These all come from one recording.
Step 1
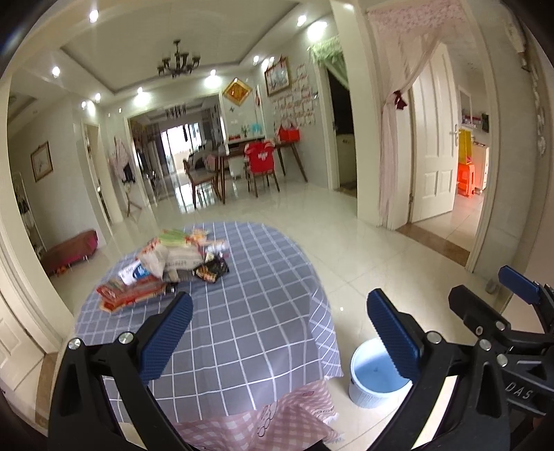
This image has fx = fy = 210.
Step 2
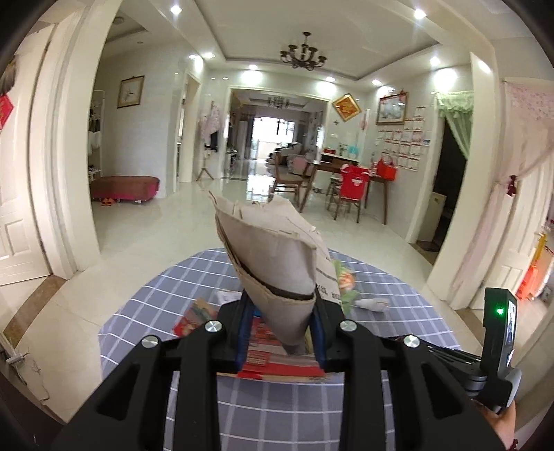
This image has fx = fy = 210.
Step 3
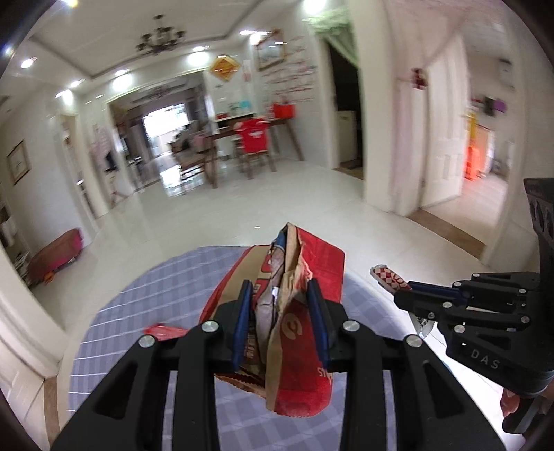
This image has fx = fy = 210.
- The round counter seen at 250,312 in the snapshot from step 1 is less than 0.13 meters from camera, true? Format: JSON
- {"estimate": false}
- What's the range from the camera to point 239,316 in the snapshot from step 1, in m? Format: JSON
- {"estimate_m": 0.30}
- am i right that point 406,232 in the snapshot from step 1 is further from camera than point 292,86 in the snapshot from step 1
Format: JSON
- {"estimate": false}
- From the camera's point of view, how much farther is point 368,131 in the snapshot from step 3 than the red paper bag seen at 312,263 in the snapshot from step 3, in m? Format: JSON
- {"estimate_m": 1.35}
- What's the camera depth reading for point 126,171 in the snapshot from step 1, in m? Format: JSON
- {"estimate_m": 3.26}
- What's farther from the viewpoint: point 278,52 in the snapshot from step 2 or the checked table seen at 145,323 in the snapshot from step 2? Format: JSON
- {"estimate": "point 278,52 in the snapshot from step 2"}
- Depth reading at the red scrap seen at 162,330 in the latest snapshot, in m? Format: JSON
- {"estimate_m": 0.26}
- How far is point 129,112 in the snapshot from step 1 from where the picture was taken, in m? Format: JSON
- {"estimate_m": 3.02}
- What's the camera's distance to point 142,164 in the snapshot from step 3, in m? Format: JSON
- {"estimate_m": 4.02}
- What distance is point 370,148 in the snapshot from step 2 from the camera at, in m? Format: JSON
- {"estimate_m": 3.60}
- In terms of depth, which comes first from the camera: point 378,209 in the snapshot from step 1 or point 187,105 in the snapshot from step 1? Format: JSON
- {"estimate": "point 378,209 in the snapshot from step 1"}
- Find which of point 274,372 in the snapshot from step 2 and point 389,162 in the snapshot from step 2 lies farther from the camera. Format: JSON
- {"estimate": "point 389,162 in the snapshot from step 2"}
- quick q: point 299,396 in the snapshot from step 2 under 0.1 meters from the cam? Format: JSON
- {"estimate": false}
